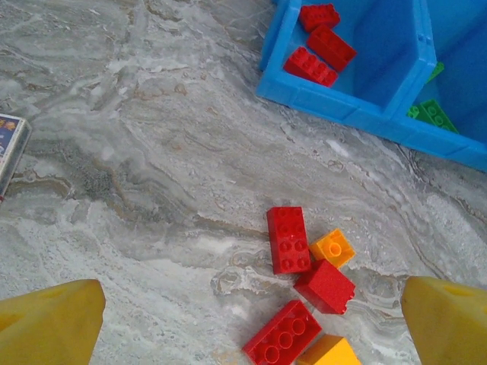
Relative to my fingertips, how far to the side is the orange lego at (332, 247) in metres? Positive means right.
Answer: +0.082
Still short of the orange lego at (332, 247) after the jaws advance 0.4 m straight ahead? Yes or no?
Answer: No.
